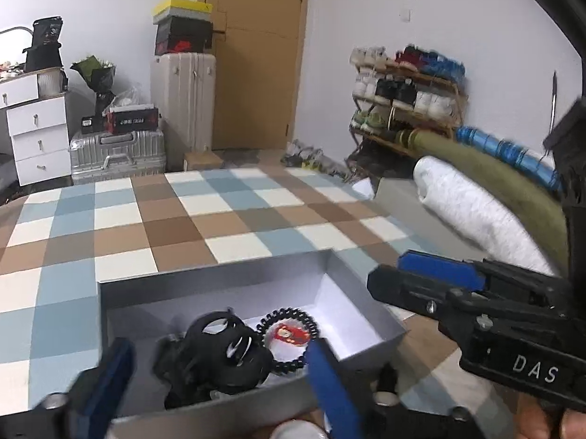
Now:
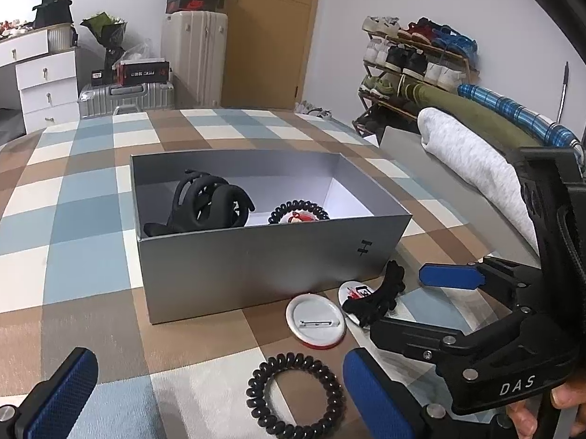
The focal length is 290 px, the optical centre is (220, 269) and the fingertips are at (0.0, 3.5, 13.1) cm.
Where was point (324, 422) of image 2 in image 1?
out of view
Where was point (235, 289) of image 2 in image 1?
[216, 433]
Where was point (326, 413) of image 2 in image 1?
out of view
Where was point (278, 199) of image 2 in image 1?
[265, 304]
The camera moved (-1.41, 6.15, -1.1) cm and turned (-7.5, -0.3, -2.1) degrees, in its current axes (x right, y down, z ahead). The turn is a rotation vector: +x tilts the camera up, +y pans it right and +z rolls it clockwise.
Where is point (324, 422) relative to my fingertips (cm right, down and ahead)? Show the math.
In image 1: out of view, so can't triangulate
Depth by eye ≈ 12.4 cm
Right of the camera ≈ 5.2 cm
Down from the camera ≈ 7.6 cm
Offset = (right, down, depth) - fingertips = (5.2, 7.6, 12.4) - (0.0, 3.5, 13.1) = (5.2, 4.1, -0.7) cm
Between the fingers? no
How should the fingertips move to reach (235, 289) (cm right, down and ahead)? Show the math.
In image 1: (216, 433)
Lens distortion: too large to triangulate
Depth by eye ≈ 16.5 cm
Right of the camera = (x - centre x) * depth / focal length = (235 - 220) * 16.5 / 290 = 0.9 cm
Down from the camera = (y - centre y) * depth / focal length = (289 - 269) * 16.5 / 290 = 1.1 cm
Offset = (right, down, depth) - fingertips = (0.9, 1.1, 16.5) - (0.0, 3.5, 13.1) = (0.9, -2.4, 3.4) cm
Between the fingers? no
